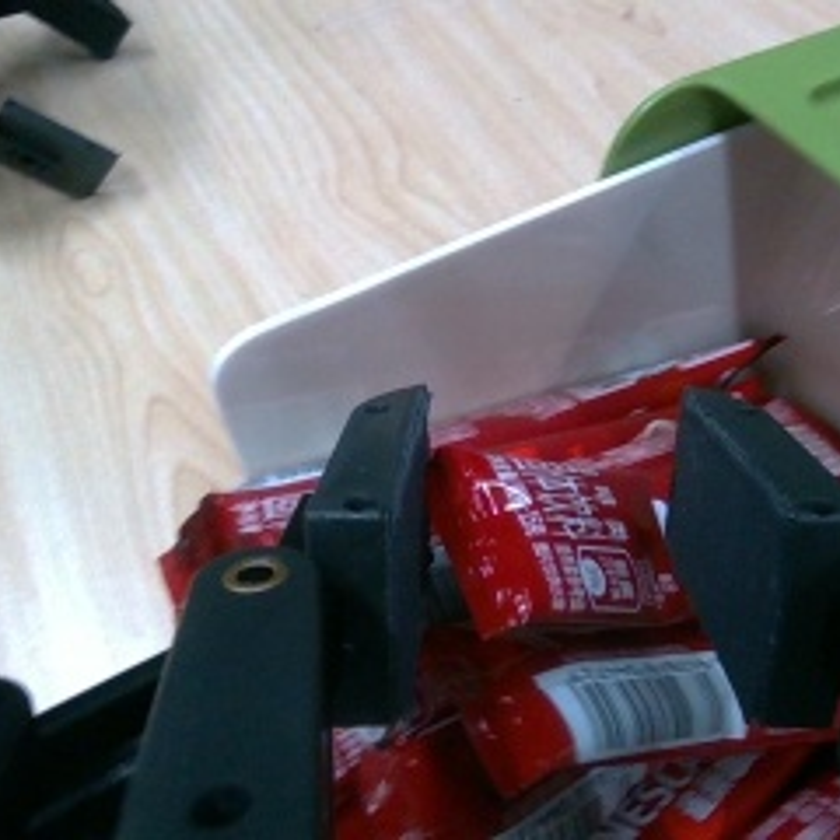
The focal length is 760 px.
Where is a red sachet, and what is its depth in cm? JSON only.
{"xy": [547, 533], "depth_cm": 9.8}
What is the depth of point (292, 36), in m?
0.36
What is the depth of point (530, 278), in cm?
13.8
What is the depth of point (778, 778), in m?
0.11
